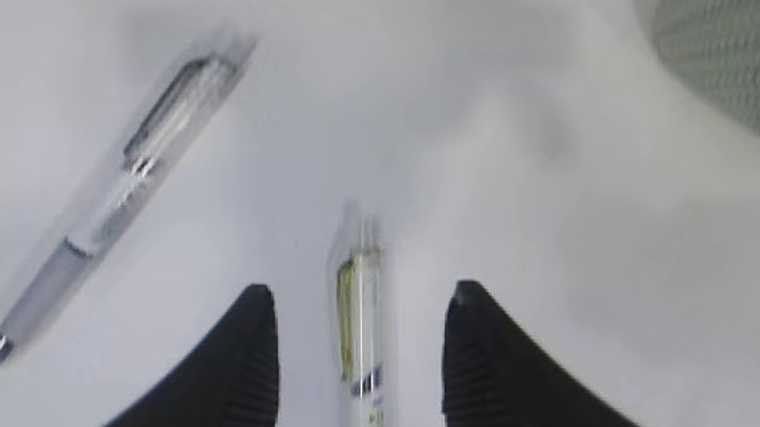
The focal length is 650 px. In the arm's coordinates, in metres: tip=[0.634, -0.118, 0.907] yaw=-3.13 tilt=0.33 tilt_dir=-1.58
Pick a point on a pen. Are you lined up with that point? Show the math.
Pen: pixel (206, 82)
Where the gripper would land: (350, 204)
Error right in the image ≈ -0.049 m
Error up in the image ≈ 0.044 m
Image right, in the arm's axes = (cos(yaw), sin(yaw)) = (cos(-3.13), sin(-3.13)) = (-1.000, -0.012)
Image up, in the arm's axes = (-sin(yaw), cos(yaw)) = (0.012, -1.000)
Move = error right · image right + error up · image up = -0.049 · (-1.000, -0.012) + 0.044 · (0.012, -1.000) = (0.050, -0.043) m
Target = tip + move = (0.634, -0.118) + (0.050, -0.043) = (0.684, -0.161) m
Length of the move = √(0.050² + (-0.043)²) = 0.066 m
Lined up (within 0.02 m)? 0.066 ≥ 0.02, so no
